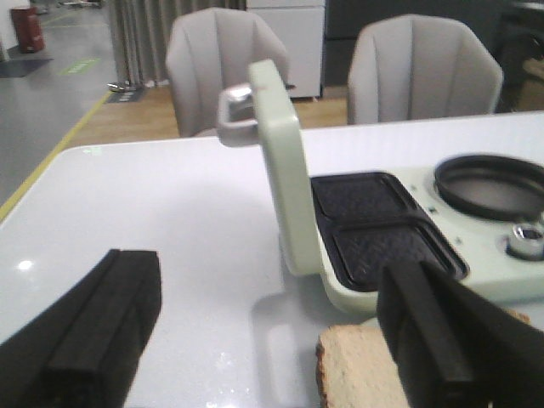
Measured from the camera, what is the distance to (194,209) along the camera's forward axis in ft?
2.159

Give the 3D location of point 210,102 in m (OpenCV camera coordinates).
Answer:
(-0.259, -0.343, 1.733)

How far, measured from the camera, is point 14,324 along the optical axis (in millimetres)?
465

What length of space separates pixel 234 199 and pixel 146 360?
1.025 ft

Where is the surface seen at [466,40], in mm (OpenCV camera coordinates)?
(613, -459, 1333)

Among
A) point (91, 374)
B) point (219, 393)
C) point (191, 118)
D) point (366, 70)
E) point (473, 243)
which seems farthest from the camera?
point (191, 118)

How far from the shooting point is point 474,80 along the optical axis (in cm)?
132.2

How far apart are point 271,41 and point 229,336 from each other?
1.434 metres

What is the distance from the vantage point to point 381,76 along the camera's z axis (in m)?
1.374

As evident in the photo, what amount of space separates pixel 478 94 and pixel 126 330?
1.448 meters

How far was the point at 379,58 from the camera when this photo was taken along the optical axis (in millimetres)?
1359

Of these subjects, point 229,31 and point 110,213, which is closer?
point 110,213

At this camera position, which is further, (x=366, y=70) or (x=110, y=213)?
(x=366, y=70)

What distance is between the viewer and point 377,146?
83.1cm

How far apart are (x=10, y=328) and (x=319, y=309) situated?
0.339m

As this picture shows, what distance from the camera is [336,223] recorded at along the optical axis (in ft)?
1.658

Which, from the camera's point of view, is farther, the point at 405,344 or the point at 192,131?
the point at 192,131

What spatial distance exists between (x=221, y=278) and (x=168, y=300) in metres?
0.067

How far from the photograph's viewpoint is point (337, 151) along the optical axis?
81.6 centimetres

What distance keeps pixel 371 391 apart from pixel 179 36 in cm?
151.9

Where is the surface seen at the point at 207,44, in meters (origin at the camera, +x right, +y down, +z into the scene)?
(-0.259, -0.561, 1.672)

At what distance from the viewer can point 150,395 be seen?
38.3 centimetres

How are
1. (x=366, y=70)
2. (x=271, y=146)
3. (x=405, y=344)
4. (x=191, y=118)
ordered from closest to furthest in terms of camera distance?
(x=405, y=344)
(x=271, y=146)
(x=366, y=70)
(x=191, y=118)
